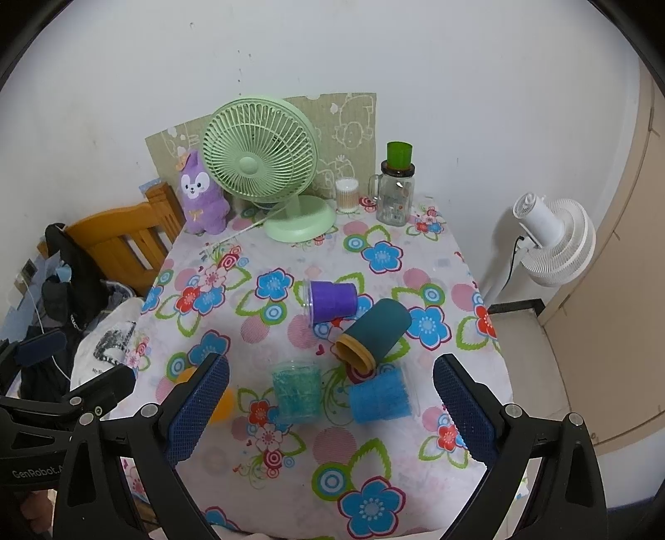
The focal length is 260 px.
Operator: How far does the camera sit from point (407, 110)?
1) 48 centimeters
2) 86 centimeters
3) 27 centimeters
Robot: 1
Operator: what depth is point (229, 78) at
1) 115 centimeters
2) 68 centimeters
3) 40 centimeters
Robot: 3
Operator: Which of point (382, 256) and point (409, 438) is the camera farther from?
1) point (409, 438)
2) point (382, 256)
Robot: 2
Operator: What depth would a depth sensor at the camera report for point (388, 84)?
1) 66 centimeters
2) 44 centimeters
Robot: 2
